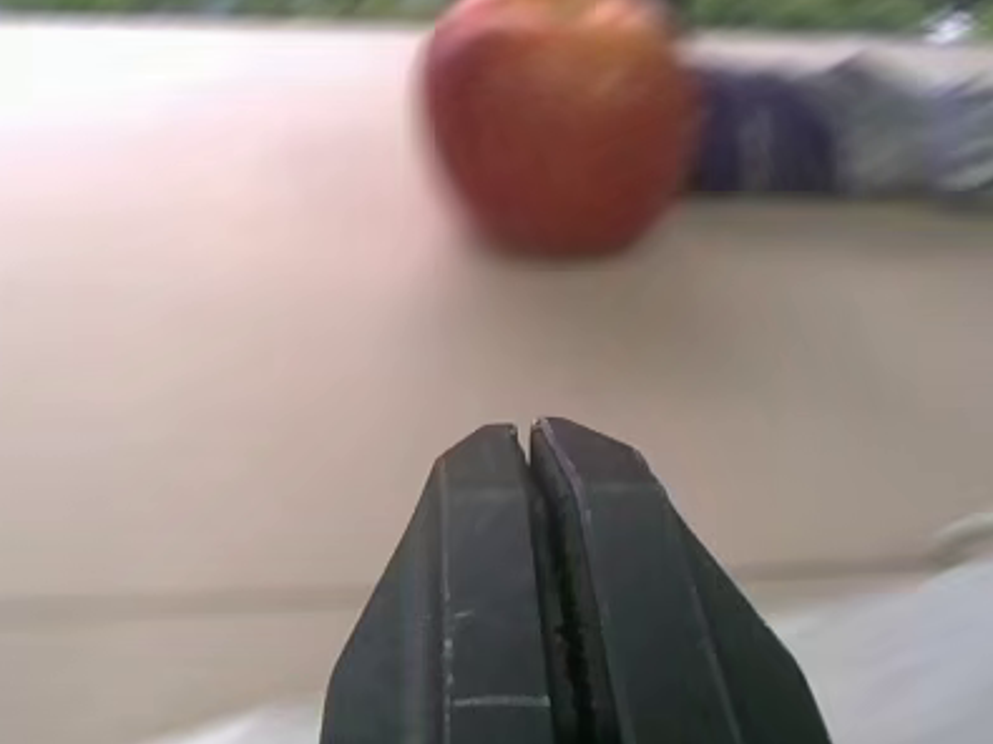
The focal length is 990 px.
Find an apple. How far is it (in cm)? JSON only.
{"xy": [561, 96], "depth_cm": 27.9}
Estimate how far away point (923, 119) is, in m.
0.355
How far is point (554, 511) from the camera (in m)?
0.079
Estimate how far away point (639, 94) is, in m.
0.277
